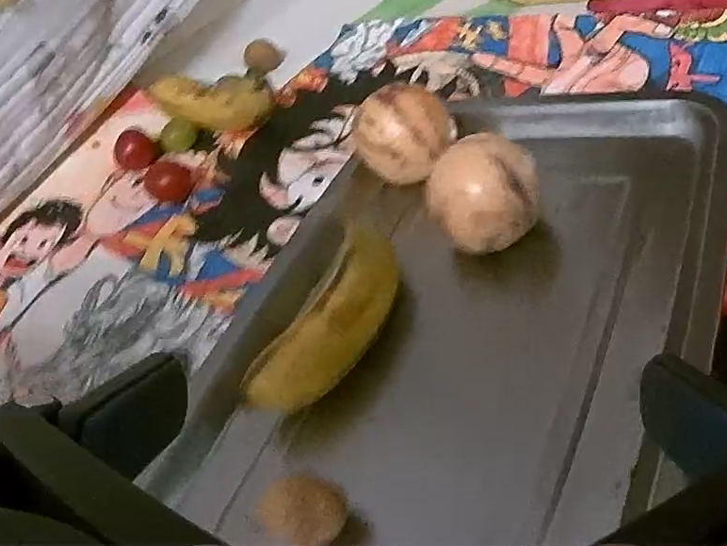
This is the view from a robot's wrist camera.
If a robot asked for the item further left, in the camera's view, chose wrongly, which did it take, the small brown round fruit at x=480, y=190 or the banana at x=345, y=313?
The small brown round fruit
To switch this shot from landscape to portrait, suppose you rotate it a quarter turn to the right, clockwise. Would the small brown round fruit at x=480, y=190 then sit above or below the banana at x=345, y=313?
Below
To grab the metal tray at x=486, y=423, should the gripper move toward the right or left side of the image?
Right
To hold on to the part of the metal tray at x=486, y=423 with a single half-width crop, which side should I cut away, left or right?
Left
